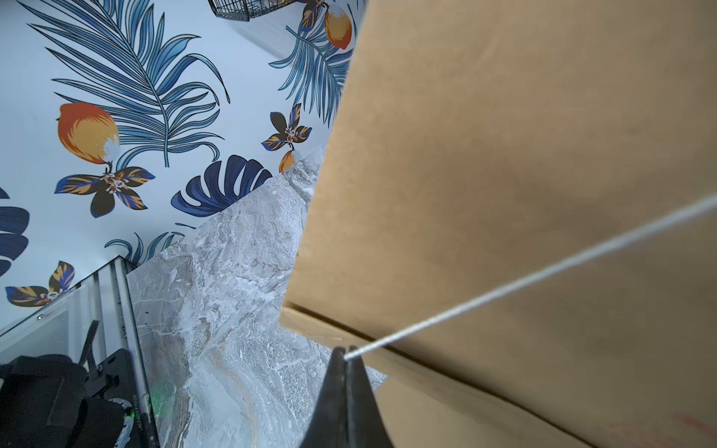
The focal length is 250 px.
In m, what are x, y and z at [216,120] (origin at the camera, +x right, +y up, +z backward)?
(-0.260, 0.183, -0.500)

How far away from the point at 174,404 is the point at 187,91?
45.5cm

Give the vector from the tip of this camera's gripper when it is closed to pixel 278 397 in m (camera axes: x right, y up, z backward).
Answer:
(-0.084, -0.150, -0.206)

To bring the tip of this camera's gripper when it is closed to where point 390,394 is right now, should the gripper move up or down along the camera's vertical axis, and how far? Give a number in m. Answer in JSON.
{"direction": "down", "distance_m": 0.135}

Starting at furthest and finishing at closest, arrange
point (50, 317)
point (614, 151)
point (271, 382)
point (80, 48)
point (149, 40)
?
point (50, 317) > point (149, 40) > point (80, 48) > point (271, 382) > point (614, 151)

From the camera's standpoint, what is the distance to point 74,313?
42.5 cm

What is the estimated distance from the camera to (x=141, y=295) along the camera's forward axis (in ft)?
1.411

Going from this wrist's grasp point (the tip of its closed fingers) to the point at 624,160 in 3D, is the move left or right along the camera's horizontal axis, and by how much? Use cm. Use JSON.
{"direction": "right", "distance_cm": 5.3}

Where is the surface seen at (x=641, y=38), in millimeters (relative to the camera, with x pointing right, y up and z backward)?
(47, 27, -40)

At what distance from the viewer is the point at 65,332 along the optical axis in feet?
1.329

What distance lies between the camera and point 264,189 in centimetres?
55.5

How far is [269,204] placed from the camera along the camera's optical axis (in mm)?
521

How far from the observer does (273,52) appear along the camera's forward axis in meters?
0.512

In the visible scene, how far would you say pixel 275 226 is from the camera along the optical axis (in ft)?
1.572

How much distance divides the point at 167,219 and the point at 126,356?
25.4 centimetres

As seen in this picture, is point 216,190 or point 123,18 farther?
point 216,190

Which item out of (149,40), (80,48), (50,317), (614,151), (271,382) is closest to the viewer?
(614,151)

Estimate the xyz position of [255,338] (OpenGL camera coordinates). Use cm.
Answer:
(-12.9, -15.5, -35.0)

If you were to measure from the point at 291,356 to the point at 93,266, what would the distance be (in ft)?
1.444

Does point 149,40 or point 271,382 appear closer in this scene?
point 271,382

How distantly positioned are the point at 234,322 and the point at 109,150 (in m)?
0.337

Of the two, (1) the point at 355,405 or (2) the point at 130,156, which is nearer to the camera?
(1) the point at 355,405

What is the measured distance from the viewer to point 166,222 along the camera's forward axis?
0.523 m

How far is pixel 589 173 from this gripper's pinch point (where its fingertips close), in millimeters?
89

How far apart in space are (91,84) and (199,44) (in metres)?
0.167

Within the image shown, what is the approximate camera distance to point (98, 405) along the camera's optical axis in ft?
0.924

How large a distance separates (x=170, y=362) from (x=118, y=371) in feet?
0.216
